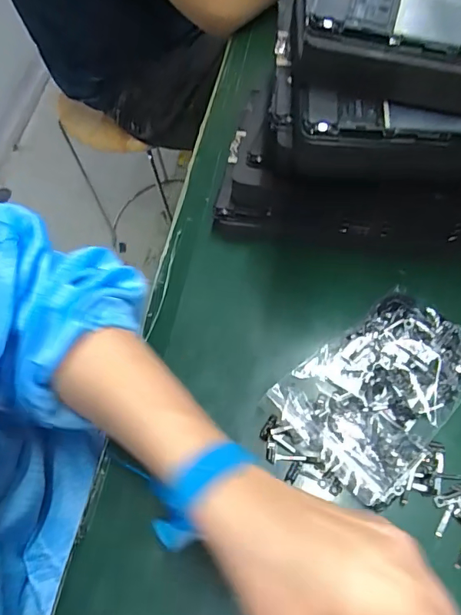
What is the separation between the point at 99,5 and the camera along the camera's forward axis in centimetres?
62.2

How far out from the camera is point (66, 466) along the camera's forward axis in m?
0.423

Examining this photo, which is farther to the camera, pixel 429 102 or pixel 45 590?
pixel 45 590

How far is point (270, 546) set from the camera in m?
0.193

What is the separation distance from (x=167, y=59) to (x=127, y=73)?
0.079 meters

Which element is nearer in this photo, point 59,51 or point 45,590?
point 45,590

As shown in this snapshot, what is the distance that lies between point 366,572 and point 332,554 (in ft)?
0.050

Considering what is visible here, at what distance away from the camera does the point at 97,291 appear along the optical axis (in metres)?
0.288

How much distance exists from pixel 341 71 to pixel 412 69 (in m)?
0.036

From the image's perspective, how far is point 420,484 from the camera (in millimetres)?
289

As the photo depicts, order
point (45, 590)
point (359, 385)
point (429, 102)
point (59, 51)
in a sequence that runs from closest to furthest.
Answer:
point (429, 102) < point (359, 385) < point (45, 590) < point (59, 51)

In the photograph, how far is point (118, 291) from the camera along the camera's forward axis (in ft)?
1.002

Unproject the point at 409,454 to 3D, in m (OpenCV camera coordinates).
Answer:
(0.118, 0.098, 0.297)

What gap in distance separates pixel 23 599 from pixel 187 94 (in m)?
0.683

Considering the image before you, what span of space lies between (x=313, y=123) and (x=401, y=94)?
52 millimetres

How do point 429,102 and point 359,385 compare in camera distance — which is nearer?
point 429,102

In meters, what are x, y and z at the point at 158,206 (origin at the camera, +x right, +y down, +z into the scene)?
(-0.216, -0.298, 1.440)

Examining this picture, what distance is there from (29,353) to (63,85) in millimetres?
675

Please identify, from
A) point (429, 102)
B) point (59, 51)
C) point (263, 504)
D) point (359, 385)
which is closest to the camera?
point (263, 504)

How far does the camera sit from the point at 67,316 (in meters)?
0.272

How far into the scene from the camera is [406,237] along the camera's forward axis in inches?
14.16

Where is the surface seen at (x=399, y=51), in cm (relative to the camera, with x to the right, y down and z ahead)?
(8.9, -13.4, 25.6)

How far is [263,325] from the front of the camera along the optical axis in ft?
1.189
